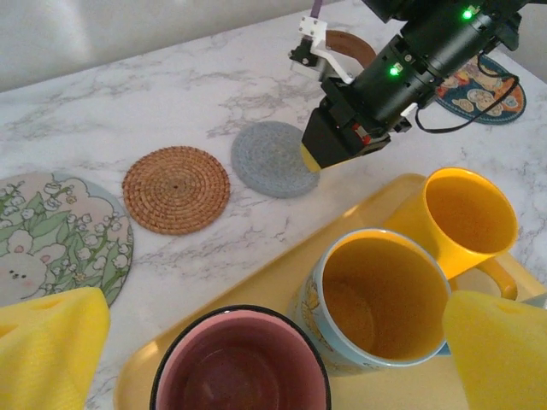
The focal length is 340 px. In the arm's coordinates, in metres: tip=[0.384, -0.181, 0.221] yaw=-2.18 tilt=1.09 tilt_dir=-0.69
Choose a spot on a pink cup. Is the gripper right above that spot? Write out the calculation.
Pink cup: at (242, 358)
Going straight down, the gripper lands at: (236, 373)
Gap right in the image ≈ 0.003 m
Gap up in the image ≈ 0.011 m
Image right, in the arm's axes = (cos(yaw), sin(yaw)) = (cos(-2.18), sin(-2.18)) = (-0.572, -0.820)
Image up, in the arm's axes = (-sin(yaw), cos(yaw)) = (0.820, -0.572)
Move = gap right × image right + gap up × image up = 0.003 × (-0.572, -0.820) + 0.011 × (0.820, -0.572) = (0.007, -0.009) m
New position = tip + move = (0.384, -0.181) + (0.007, -0.009) = (0.391, -0.190) m
Distance to move = √(0.007² + (-0.009)²) = 0.011 m
Lined up (within 0.02 m)? 0.011 < 0.02, so yes
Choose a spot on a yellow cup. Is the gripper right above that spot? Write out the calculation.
Yellow cup: at (462, 219)
Going straight down, the gripper lands at: (236, 373)
Gap right in the image ≈ 0.196 m
Gap up in the image ≈ 0.128 m
Image right, in the arm's axes = (cos(yaw), sin(yaw)) = (cos(-2.18), sin(-2.18)) = (-0.572, -0.820)
Image up, in the arm's axes = (-sin(yaw), cos(yaw)) = (0.820, -0.572)
Move = gap right × image right + gap up × image up = 0.196 × (-0.572, -0.820) + 0.128 × (0.820, -0.572) = (-0.007, -0.234) m
New position = tip + move = (0.384, -0.181) + (-0.007, -0.234) = (0.377, -0.415) m
Distance to move = √((-0.007)² + (-0.234)²) = 0.234 m
Lined up (within 0.02 m)? 0.234 ≥ 0.02, so no
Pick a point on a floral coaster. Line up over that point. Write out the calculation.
Floral coaster: at (67, 234)
Going straight down, the gripper lands at: (236, 373)
Gap right in the image ≈ -0.164 m
Gap up in the image ≈ 0.111 m
Image right, in the arm's axes = (cos(yaw), sin(yaw)) = (cos(-2.18), sin(-2.18)) = (-0.572, -0.820)
Image up, in the arm's axes = (-sin(yaw), cos(yaw)) = (0.820, -0.572)
Move = gap right × image right + gap up × image up = -0.164 × (-0.572, -0.820) + 0.111 × (0.820, -0.572) = (0.185, 0.071) m
New position = tip + move = (0.384, -0.181) + (0.185, 0.071) = (0.569, -0.110) m
Distance to move = √(0.185² + 0.071²) = 0.198 m
Lined up already (within 0.02 m)? 0.198 ≥ 0.02, so no
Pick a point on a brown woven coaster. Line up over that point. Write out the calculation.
Brown woven coaster: at (177, 185)
Going straight down, the gripper lands at: (236, 373)
Gap right in the image ≈ -0.073 m
Gap up in the image ≈ 0.173 m
Image right, in the arm's axes = (cos(yaw), sin(yaw)) = (cos(-2.18), sin(-2.18)) = (-0.572, -0.820)
Image up, in the arm's axes = (-sin(yaw), cos(yaw)) = (0.820, -0.572)
Move = gap right × image right + gap up × image up = -0.073 × (-0.572, -0.820) + 0.173 × (0.820, -0.572) = (0.184, -0.039) m
New position = tip + move = (0.384, -0.181) + (0.184, -0.039) = (0.568, -0.220) m
Distance to move = √(0.184² + (-0.039)²) = 0.188 m
Lined up already (within 0.02 m)? 0.188 ≥ 0.02, so no
